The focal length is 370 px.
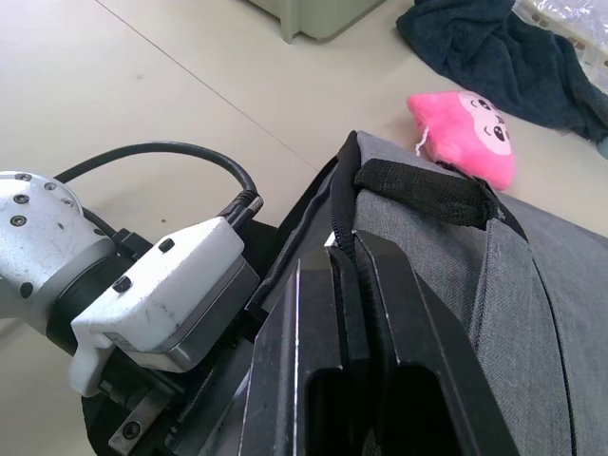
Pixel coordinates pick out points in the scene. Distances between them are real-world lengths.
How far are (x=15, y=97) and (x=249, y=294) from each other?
0.303 metres

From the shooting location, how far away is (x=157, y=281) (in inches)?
4.20

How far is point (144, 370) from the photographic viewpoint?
13.5 centimetres

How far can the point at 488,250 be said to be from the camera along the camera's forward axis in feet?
0.373

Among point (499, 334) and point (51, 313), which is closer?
point (499, 334)

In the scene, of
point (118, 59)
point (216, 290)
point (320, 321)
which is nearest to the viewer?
point (320, 321)

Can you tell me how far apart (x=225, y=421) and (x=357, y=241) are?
9.8cm

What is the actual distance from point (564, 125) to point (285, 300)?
1.398 feet

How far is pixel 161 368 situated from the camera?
0.385 ft

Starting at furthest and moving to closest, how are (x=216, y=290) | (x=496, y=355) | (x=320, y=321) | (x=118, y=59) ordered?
(x=118, y=59), (x=216, y=290), (x=496, y=355), (x=320, y=321)

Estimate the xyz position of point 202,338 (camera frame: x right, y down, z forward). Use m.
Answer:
(-0.031, 0.035, 0.117)

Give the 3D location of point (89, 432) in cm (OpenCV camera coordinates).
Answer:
(-8.8, 8.5, 15.4)

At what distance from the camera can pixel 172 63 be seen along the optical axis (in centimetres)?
35.3

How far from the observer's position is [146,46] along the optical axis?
1.184 feet

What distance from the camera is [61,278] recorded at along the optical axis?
147 mm

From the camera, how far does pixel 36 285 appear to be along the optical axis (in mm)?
145

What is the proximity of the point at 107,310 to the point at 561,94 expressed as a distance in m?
0.443

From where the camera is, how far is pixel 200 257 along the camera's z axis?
116 millimetres

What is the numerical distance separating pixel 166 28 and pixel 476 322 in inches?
16.08

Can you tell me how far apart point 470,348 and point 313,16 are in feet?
1.286

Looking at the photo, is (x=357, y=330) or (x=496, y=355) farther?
(x=496, y=355)

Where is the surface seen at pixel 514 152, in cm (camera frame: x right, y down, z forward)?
(20.5, -7.2, 35.7)

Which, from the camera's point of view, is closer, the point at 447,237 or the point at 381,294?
the point at 381,294
